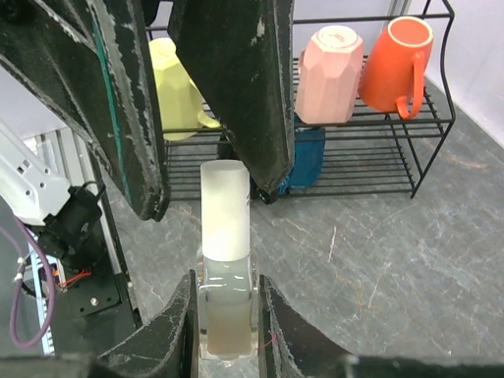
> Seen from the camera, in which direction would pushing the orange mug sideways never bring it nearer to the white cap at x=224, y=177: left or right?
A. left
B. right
B
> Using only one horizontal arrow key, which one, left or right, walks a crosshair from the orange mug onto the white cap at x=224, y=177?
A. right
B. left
B
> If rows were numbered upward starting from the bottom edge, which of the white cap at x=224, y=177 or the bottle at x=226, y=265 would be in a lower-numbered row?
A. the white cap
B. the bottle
B
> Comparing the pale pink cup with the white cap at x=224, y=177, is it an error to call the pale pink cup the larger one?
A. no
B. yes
A
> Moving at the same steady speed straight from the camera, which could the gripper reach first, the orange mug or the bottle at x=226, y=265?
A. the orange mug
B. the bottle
B
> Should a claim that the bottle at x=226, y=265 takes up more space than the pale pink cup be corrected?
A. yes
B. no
A
